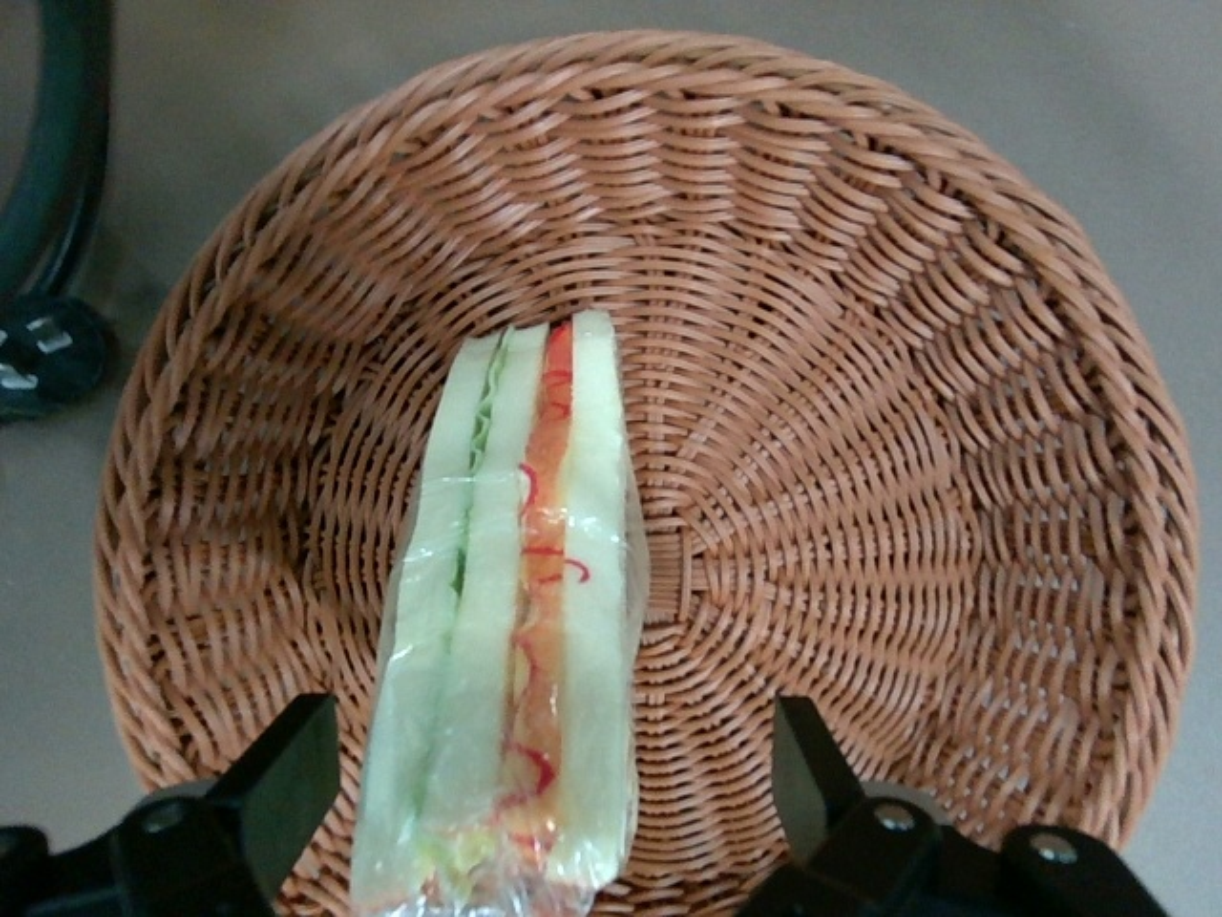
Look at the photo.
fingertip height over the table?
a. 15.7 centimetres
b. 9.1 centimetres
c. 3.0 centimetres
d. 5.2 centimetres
b.
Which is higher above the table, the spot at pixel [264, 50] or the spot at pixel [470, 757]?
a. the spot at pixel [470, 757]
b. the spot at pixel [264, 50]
a.
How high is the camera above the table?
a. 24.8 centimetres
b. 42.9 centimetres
a.
